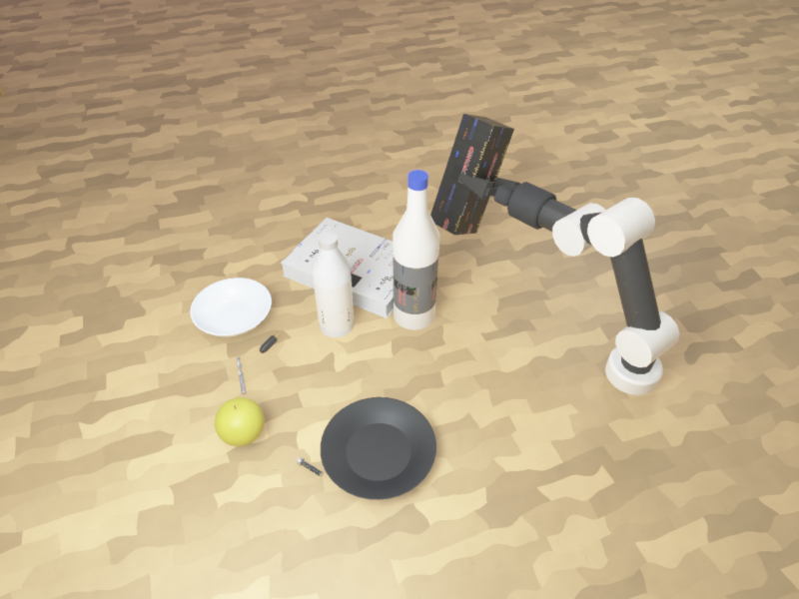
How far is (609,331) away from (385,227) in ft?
1.639

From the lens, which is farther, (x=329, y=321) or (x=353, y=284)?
(x=353, y=284)

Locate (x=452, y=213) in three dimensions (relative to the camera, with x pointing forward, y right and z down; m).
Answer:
(1.135, 0.098, -0.158)

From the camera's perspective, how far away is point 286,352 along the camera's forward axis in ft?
3.502

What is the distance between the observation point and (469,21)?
205.9 centimetres

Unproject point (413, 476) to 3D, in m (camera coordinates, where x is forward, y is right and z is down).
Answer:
(0.889, 0.021, 0.254)

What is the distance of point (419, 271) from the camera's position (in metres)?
1.003

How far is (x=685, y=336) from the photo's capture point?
1.095 meters

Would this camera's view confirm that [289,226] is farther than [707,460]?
Yes

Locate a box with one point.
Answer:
(471, 160)

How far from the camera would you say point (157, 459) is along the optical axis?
3.030 ft

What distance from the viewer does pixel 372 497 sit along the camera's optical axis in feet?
2.822

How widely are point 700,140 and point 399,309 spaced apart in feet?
3.205

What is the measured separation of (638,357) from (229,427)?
623 millimetres

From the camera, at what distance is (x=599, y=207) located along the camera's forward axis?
1.006 meters

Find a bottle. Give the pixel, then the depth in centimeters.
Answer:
(333,288), 100.5 centimeters

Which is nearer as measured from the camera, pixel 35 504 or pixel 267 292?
pixel 35 504

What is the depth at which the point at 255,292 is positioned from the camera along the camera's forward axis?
44.97 inches

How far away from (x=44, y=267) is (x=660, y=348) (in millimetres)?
1136
